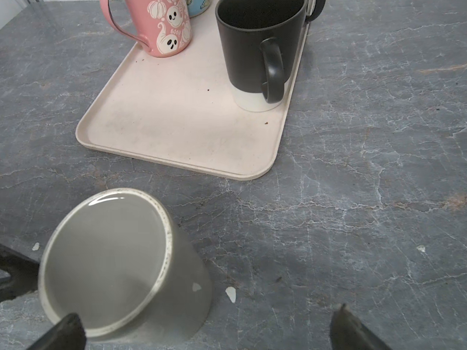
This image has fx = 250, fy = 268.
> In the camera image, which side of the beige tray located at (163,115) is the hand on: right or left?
right
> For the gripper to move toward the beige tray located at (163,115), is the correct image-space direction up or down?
up
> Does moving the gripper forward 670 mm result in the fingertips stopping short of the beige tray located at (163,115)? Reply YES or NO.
NO
